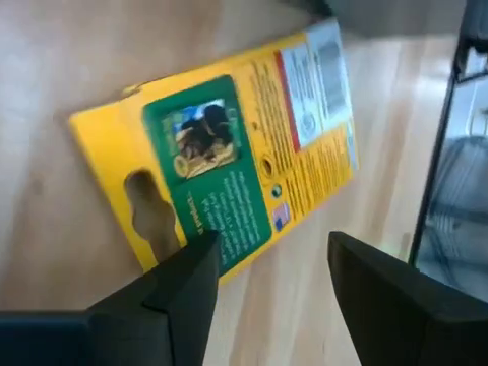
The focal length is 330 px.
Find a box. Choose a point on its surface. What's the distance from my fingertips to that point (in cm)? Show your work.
Where the fingertips would meet: at (274, 243), depth ≈ 11.0 cm
Box: at (228, 132), depth ≈ 11.6 cm
Forward = object depth - fingertip depth = 11.6 - 11.0 = 0.6 cm
Right of the fingertips ≈ -1.6 cm
Down from the fingertips ≈ -3.8 cm
Distance = √(forward² + right² + down²) = √(0.6² + (-1.6)² + (-3.8)²) = 4.2 cm
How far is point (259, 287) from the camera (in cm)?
15.3
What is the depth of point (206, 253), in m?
0.09
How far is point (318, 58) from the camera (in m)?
0.15
